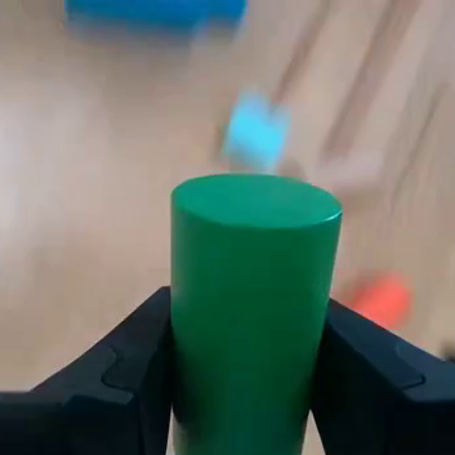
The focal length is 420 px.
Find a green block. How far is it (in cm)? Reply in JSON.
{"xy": [255, 223], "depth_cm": 6.5}
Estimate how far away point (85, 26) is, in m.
0.23
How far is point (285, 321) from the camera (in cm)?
7.0
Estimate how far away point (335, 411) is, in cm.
7.6
